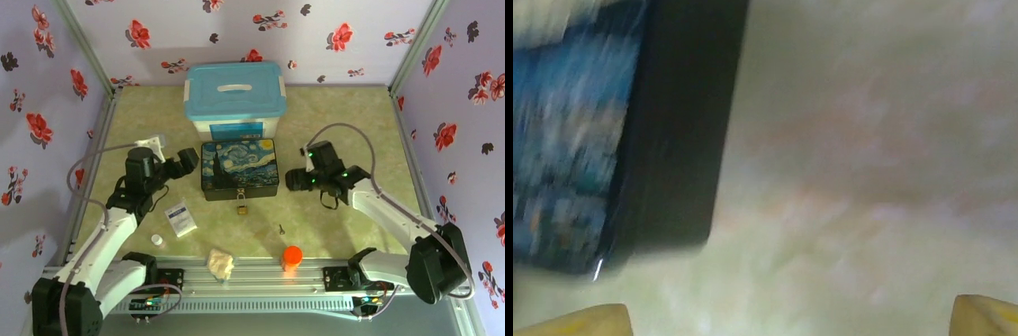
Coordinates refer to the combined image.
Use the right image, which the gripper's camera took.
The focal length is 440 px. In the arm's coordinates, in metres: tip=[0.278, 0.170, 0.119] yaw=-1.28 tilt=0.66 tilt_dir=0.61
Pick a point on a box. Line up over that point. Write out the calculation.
Box: at (533, 103)
Where the gripper would land: (846, 272)
Error right in the picture ≈ -0.090 m
Error up in the picture ≈ 0.061 m
Picture right, in the arm's axes = (cos(yaw), sin(yaw)) = (cos(-1.28), sin(-1.28)) = (0.287, -0.958)
Picture up, in the arm's axes = (-sin(yaw), cos(yaw)) = (0.958, 0.287)
Move = error right * picture right + error up * picture up = -0.090 * (0.287, -0.958) + 0.061 * (0.958, 0.287) = (0.033, 0.104) m
New position = tip + move = (0.278, 0.170) + (0.033, 0.104) = (0.311, 0.274) m
Distance to move = sqrt(0.033^2 + 0.104^2) = 0.109 m
Lined up already (within 0.02 m)? 0.109 >= 0.02, so no
